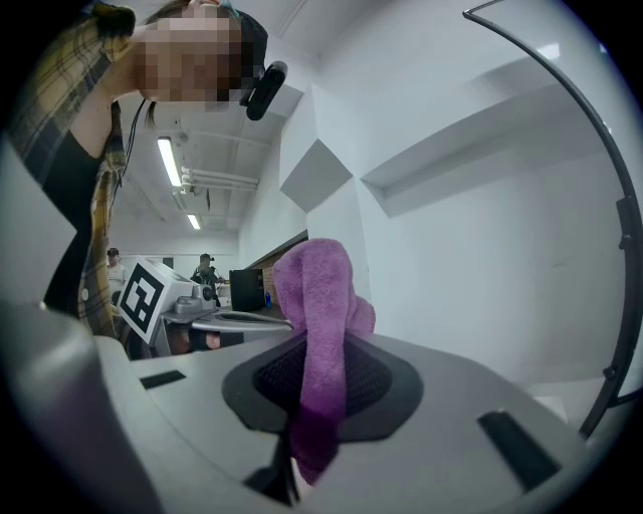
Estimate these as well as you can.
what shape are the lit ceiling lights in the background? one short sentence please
they're long, thin rectangles.
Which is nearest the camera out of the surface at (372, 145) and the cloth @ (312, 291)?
It looks like the cloth @ (312, 291) is nearer.
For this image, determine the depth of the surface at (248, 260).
It's about 304.3 centimeters away.
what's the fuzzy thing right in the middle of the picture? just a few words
a purple towel or cloth
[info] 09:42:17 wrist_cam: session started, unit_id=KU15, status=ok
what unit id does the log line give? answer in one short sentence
the unit id is KU15.
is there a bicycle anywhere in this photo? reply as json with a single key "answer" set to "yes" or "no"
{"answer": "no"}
